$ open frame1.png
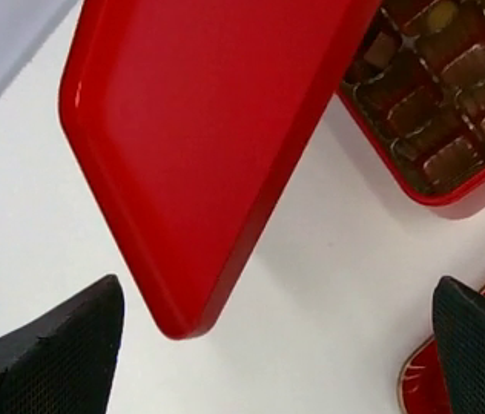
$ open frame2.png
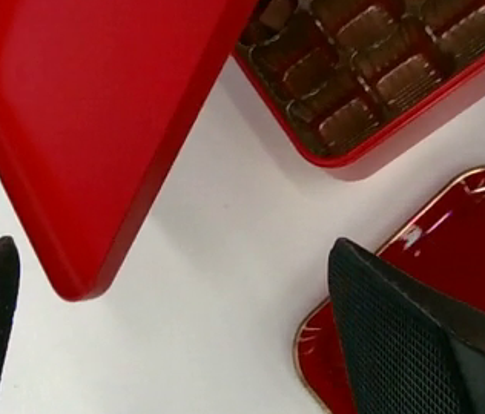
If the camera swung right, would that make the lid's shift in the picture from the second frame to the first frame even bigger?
No.
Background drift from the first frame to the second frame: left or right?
Left.
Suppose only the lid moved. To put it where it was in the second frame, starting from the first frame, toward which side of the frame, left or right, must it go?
Left.
